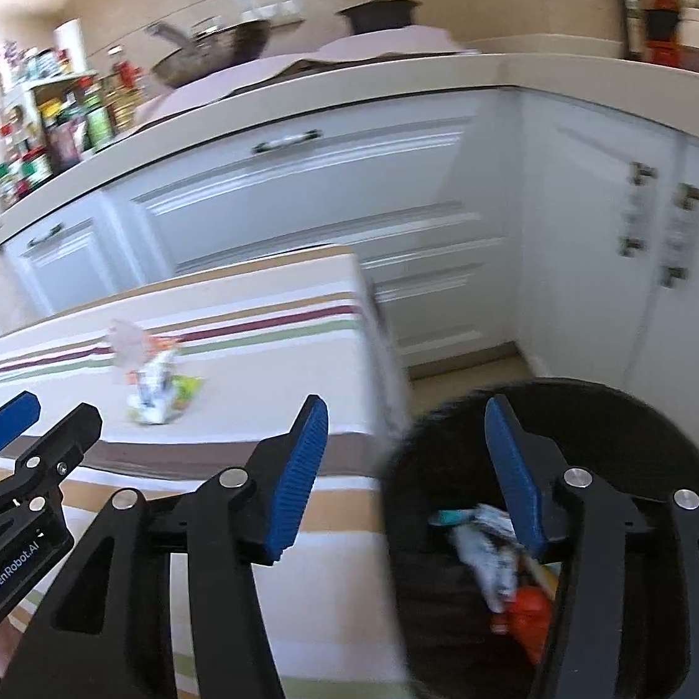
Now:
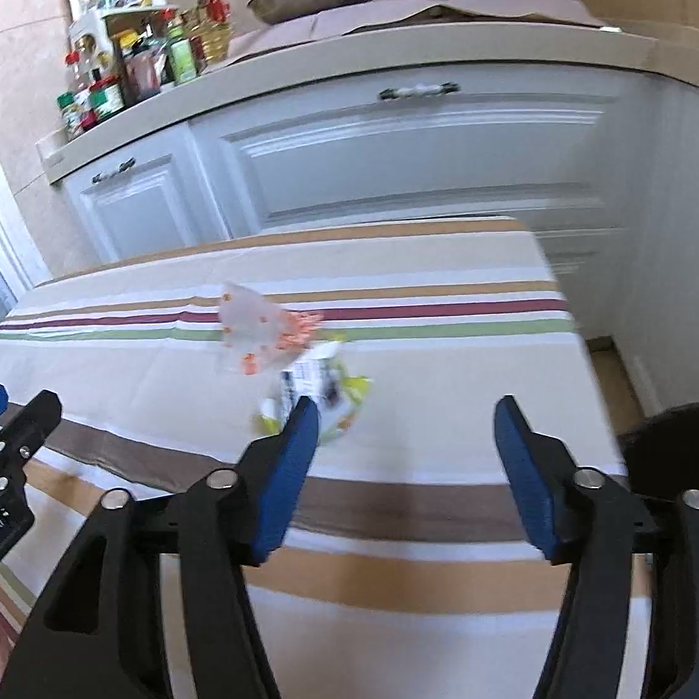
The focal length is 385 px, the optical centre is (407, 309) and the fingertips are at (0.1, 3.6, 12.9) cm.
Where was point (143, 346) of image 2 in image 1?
[67, 375]
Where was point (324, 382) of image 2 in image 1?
[161, 377]
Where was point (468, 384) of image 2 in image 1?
[270, 375]
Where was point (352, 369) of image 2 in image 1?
[191, 372]
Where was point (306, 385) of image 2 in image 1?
[151, 381]
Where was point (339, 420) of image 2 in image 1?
[171, 402]
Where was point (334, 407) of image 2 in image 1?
[168, 393]
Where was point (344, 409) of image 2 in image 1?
[173, 394]
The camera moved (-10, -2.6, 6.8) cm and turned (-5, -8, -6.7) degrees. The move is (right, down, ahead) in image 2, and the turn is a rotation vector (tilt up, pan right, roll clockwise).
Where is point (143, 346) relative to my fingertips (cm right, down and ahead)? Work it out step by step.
Same point in image 1: (67, 375)
Lens distortion: too large to triangulate
Estimated depth ≈ 25.6 cm
Right of the camera ≈ -21.2 cm
Down from the camera ≈ 3.0 cm
Offset = (right, down, depth) − fingertips = (-21.2, 3.0, 25.6) − (0.1, 3.6, 12.9) = (-21.3, -0.6, 12.7) cm
Is that point where the fingertips would close? no
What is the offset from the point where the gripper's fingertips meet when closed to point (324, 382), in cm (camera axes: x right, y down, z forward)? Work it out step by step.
Same point in image 1: (161, 377)
Lens distortion: too large to triangulate
Estimated depth ≈ 17.9 cm
Right of the camera ≈ -4.0 cm
Down from the camera ≈ 3.5 cm
Offset = (right, down, depth) − fingertips = (-4.0, 3.5, 17.9) − (0.1, 3.6, 12.9) = (-4.1, -0.1, 5.0) cm
Is that point where the fingertips would close? no
